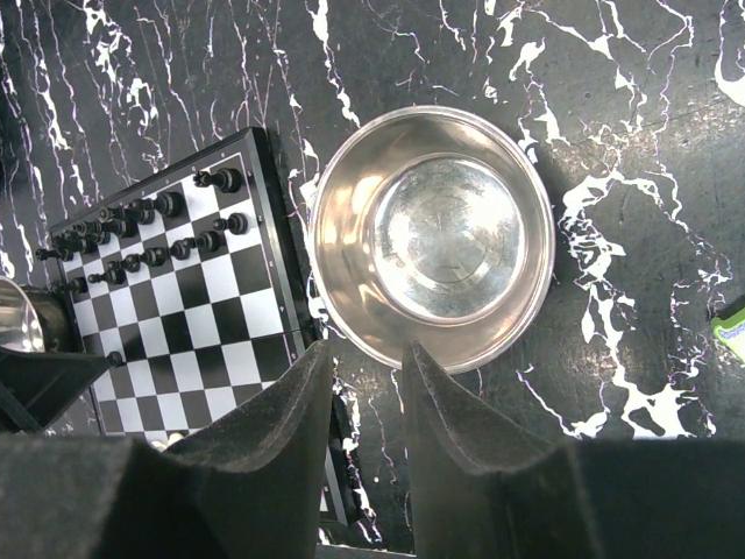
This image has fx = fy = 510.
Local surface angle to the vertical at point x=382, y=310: 28°
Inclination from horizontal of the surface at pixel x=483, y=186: 3°
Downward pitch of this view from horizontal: 59°
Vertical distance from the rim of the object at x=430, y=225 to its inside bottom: 3.9 centimetres
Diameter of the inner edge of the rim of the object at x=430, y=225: 13.0 centimetres
